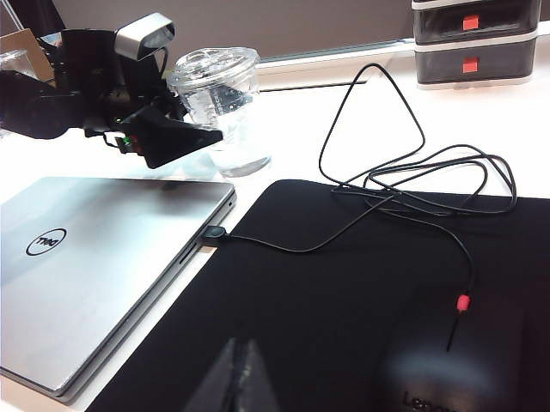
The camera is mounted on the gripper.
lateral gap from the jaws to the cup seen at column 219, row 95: Left: 5.7 centimetres.
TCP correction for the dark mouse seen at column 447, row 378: Right: 8.2 centimetres, down: 7.5 centimetres.
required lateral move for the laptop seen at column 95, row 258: Left.
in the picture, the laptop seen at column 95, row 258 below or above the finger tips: Above.
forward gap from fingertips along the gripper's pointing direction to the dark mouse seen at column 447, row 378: 4.8 centimetres.
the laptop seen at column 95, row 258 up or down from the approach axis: Down.
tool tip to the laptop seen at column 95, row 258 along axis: 20.4 centimetres.
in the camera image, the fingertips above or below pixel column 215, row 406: Above.
